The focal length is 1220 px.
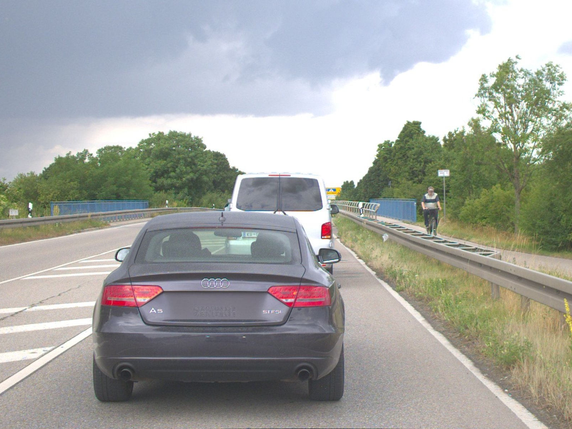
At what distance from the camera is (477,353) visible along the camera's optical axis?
1212 centimetres

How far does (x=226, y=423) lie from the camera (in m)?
8.31

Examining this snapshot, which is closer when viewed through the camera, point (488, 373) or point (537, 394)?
point (537, 394)

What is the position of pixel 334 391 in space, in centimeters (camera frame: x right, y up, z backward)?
(34, -125, -867)

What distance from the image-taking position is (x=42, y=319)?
15.3 meters

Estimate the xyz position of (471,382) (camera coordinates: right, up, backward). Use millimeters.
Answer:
(1545, -1388, -10163)

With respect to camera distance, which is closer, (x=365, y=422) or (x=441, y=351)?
(x=365, y=422)

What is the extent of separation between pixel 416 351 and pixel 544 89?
33108 mm

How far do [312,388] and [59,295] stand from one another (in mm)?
11440

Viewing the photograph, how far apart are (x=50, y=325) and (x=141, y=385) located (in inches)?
260

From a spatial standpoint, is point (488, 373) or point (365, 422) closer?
point (365, 422)

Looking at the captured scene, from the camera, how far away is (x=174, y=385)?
8.12 metres

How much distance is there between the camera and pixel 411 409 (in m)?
8.85

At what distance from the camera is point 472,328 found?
13.3 metres

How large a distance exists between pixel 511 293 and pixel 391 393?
261 inches

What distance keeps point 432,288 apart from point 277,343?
35.1 ft

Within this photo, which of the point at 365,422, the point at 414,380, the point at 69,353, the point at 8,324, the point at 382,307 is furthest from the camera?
the point at 382,307

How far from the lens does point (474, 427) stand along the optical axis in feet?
26.8

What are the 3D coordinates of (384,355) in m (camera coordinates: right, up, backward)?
(0.96, -1.37, -11.96)

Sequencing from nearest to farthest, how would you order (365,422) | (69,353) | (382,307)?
(365,422), (69,353), (382,307)

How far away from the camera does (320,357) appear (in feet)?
26.4

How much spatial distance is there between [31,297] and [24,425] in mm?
10565

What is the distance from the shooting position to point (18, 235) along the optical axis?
133 feet
